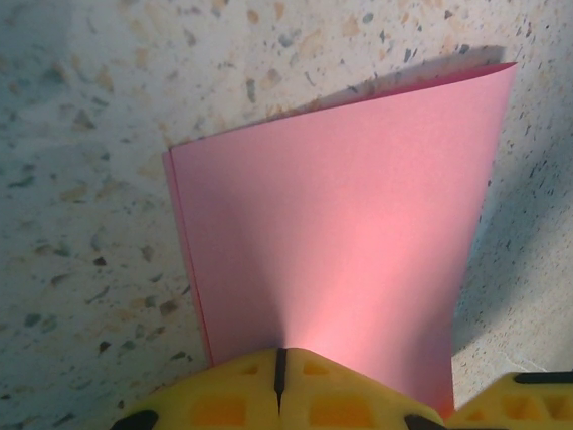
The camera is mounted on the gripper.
- Camera distance of the surface at [557, 3]?
- 11.3 cm
- What's the camera's distance to the surface at [369, 261]?
- 10.0 cm
- Which has more distance from the camera: the surface at [487, 55] or the surface at [237, 298]?
- the surface at [487, 55]
- The surface at [230, 417] vs the surface at [562, 19], which is nearer the lens?
- the surface at [230, 417]
- Work out how far the surface at [338, 8] is from the camera's viewpoint.
- 6.6 cm
- Distance, the surface at [237, 298] to the surface at [230, 417]?
- 2.1 cm
